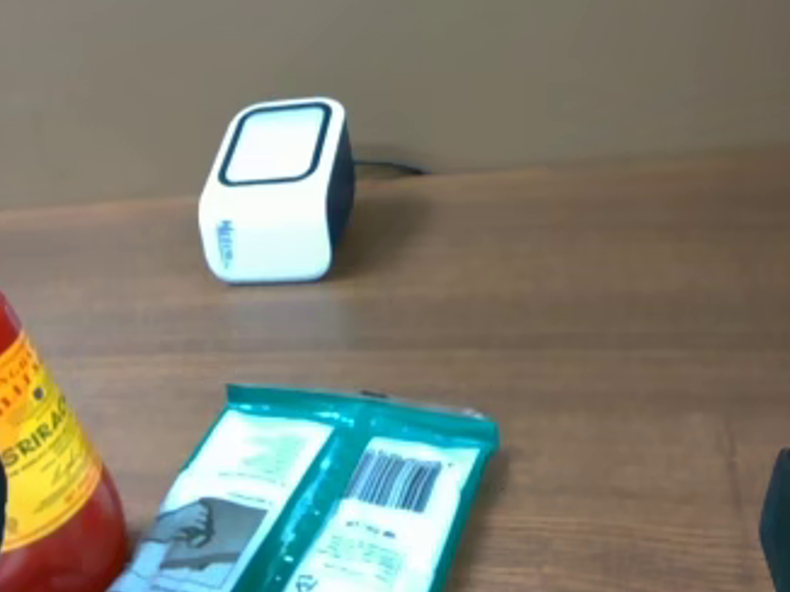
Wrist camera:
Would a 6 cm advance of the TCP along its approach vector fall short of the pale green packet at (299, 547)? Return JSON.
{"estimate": true}
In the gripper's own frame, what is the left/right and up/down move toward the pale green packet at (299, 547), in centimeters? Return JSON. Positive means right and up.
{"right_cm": -3.4, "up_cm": -17.6}
